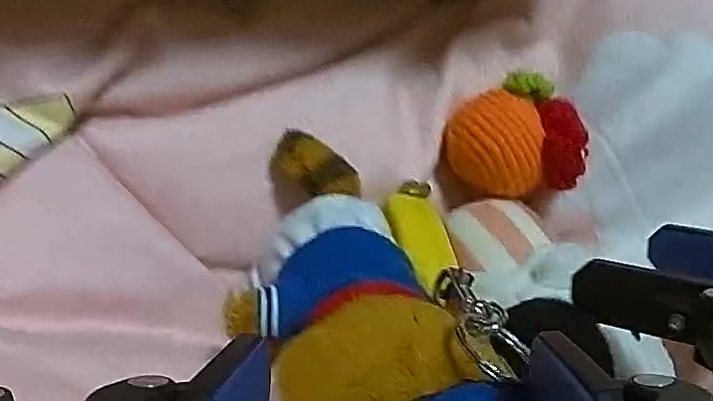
Input: If I flick the orange crocheted fruit seen at (495, 137) sideways toward whichever left-or-right border of the image is farthest, does it go right or left?
[A] left [B] right
Output: [A]
Input: Hit the orange crocheted fruit seen at (495, 137) sideways toward the nearest side edge of the frame. Which way is that, right or left?
[A] right [B] left
Output: [A]
